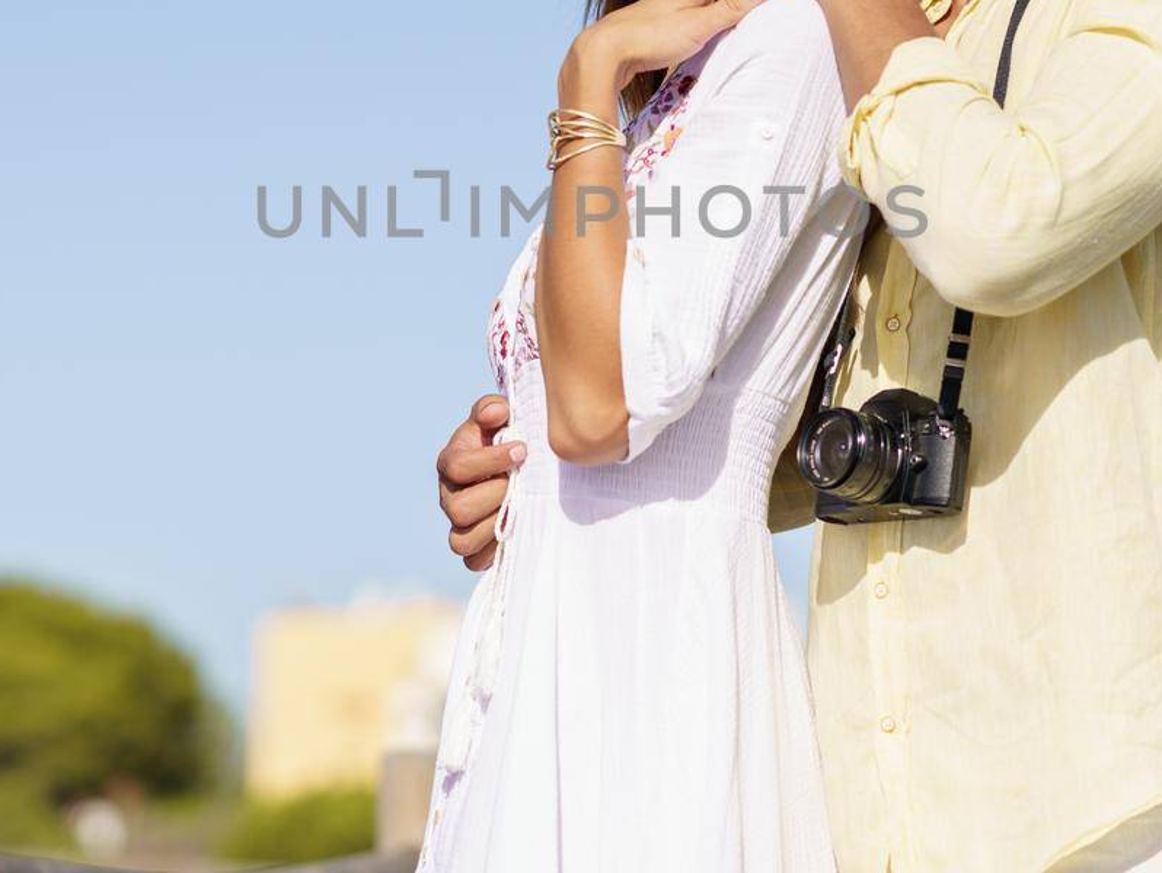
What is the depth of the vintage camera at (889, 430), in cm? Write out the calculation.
Endpoints: (846, 298), (846, 525)
True size ≈ 24.9 cm
Apparent size = 525 - 298 = 227 px
Focal length ≈ 2390 px
Distance = focal length × true size / apparent size = 2390 × 24.9 / 227 = 262.2 cm
